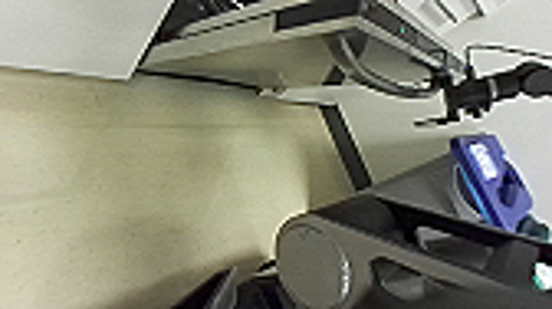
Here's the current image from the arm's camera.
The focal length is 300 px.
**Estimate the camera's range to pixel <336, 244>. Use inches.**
14.6

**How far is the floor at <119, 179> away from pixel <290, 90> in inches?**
28.8

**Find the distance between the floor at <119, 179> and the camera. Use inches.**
33.2

